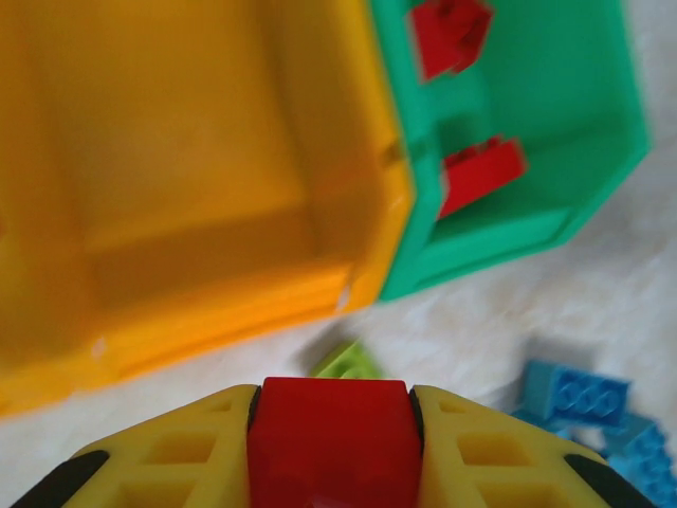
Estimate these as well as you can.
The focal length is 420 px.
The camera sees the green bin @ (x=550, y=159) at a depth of 21cm.
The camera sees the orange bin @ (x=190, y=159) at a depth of 19cm.
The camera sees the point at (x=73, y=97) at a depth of 17cm.
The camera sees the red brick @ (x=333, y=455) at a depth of 7cm.
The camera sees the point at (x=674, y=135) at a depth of 31cm.
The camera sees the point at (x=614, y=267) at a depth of 28cm.
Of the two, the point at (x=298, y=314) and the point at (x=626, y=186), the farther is the point at (x=626, y=186).
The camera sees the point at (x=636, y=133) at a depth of 18cm.
